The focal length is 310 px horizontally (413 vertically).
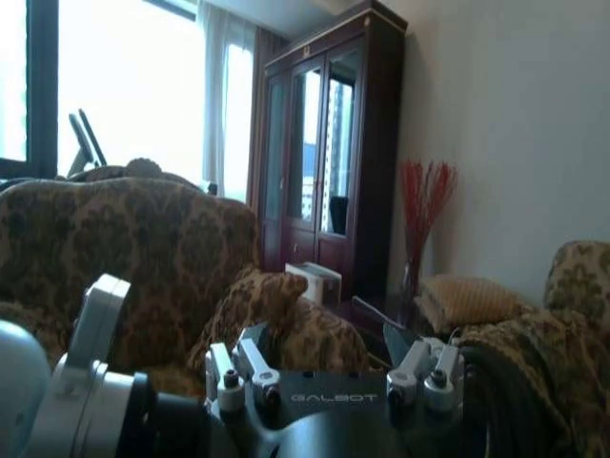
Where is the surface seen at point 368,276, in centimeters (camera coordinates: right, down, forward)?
(45.4, 24.3, 238.1)

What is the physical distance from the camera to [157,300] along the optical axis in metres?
1.222

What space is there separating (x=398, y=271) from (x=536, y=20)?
4.683 ft

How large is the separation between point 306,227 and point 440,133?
119.1cm

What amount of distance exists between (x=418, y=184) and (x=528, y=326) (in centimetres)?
110.4

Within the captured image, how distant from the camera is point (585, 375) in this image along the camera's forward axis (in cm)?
99.7

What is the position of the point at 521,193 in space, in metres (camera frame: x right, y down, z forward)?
(1.220, -0.174, 1.771)

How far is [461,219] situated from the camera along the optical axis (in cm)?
204.1

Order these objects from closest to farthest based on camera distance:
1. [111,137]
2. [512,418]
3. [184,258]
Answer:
[512,418], [184,258], [111,137]

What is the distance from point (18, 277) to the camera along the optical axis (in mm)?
975

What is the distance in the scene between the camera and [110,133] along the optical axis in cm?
296.9

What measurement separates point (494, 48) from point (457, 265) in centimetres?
103.5

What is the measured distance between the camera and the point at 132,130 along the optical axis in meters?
3.082

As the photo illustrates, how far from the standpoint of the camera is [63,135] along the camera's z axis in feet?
9.152

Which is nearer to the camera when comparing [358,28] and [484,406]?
[484,406]

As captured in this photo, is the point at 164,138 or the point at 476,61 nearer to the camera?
the point at 476,61

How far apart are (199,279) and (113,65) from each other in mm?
2521

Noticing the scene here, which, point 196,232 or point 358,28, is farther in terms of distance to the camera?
point 358,28

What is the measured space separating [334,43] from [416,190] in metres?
1.113

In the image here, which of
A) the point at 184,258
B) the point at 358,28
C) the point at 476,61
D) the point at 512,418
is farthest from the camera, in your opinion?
the point at 358,28

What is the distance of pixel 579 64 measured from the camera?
5.174 feet

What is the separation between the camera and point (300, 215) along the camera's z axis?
110.78 inches

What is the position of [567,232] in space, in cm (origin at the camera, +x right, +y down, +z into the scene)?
(134.2, -0.5, 160.2)
